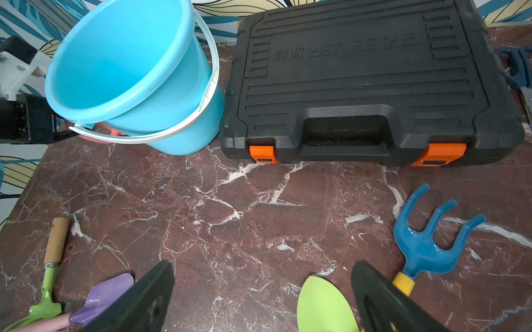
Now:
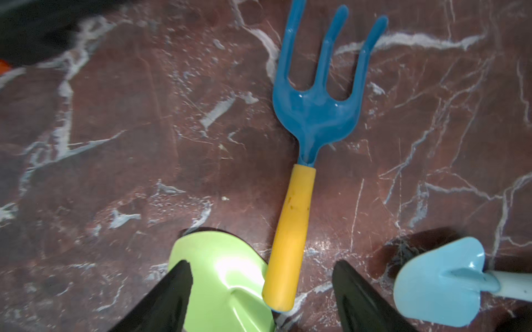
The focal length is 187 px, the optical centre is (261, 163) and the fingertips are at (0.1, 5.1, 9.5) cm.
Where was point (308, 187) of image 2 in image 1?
[406, 292]
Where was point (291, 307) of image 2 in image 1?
out of view
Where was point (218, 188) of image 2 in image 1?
[343, 260]
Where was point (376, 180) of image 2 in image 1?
[464, 320]
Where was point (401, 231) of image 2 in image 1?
out of view
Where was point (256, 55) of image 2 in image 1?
[389, 199]
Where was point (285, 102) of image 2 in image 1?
[401, 231]
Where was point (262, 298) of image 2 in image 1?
out of view
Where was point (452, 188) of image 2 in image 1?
out of view
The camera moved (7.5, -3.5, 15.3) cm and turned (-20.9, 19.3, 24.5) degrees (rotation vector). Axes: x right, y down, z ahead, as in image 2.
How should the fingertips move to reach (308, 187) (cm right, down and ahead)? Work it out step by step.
Match in image 1: (406, 292)
Lens distortion: small, but non-square pixels can throw off triangulation
Depth ≈ 14.1 cm
Right of the camera = (x - centre x) × depth / focal length = (308 - 261) × 14.1 / 187 = 3.5 cm
Down from the camera = (y - centre y) × depth / focal length = (187 - 163) × 14.1 / 187 = 1.8 cm
From the fingertips = (right, down, depth) - fingertips = (3.5, 1.8, 14.1) - (0.1, 5.1, 9.5) = (3.4, -3.3, 4.6) cm
If I closed now, would that point be between the fingertips? no
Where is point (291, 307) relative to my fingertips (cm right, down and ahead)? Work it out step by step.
Match in image 1: out of view, so can't triangulate
Depth ≈ 13.7 cm
Right of the camera ≈ 2.2 cm
Down from the camera ≈ 9.9 cm
From the fingertips = (right, down, depth) - fingertips = (2.2, 9.9, 13.7) - (0.1, 5.1, 9.5) = (2.1, 4.8, 4.2) cm
If I closed now, would that point be between the fingertips? no
